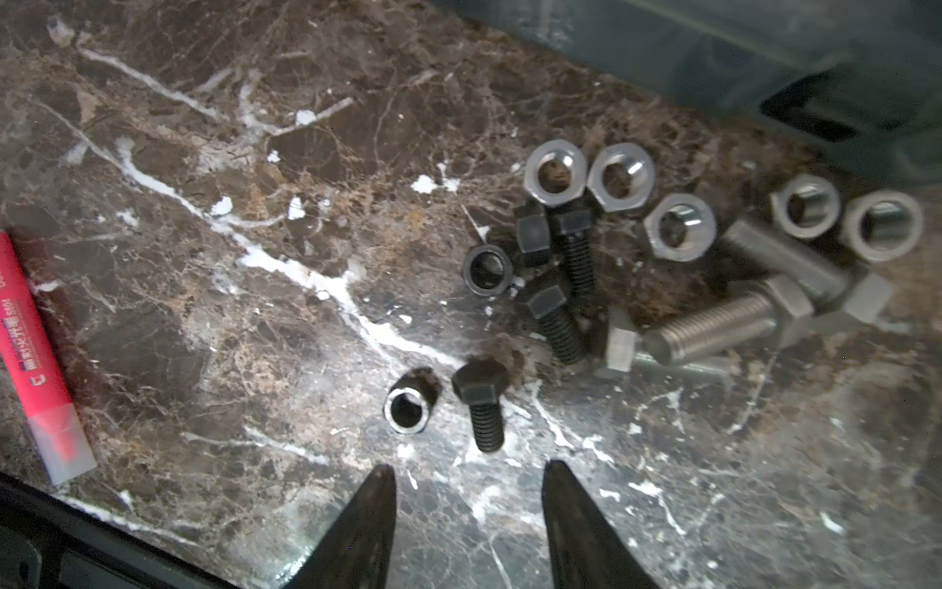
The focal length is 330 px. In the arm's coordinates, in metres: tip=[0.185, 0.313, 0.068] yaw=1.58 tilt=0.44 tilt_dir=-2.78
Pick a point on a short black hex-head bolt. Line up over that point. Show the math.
Short black hex-head bolt: at (482, 408)
Spot straight below the gripper: (484, 416)
Offset right in the image ≈ -0.001 m
Offset up in the image ≈ 0.004 m
Image right, in the arm's axes = (cos(yaw), sin(yaw)) = (cos(1.58), sin(1.58)) = (-0.009, 1.000)
Image up, in the arm's axes = (-sin(yaw), cos(yaw)) = (-1.000, -0.009)
Move = offset right * image right + offset up * image up = -0.001 * (-0.009, 1.000) + 0.004 * (-1.000, -0.009) = (-0.004, -0.001) m
Target = tip + move = (0.185, 0.313) + (-0.004, -0.001) = (0.181, 0.312) m
Length of the move = sqrt((-0.004)^2 + (-0.001)^2) = 0.004 m
Lined up before the move (within 0.02 m)? 0.004 < 0.02, so yes
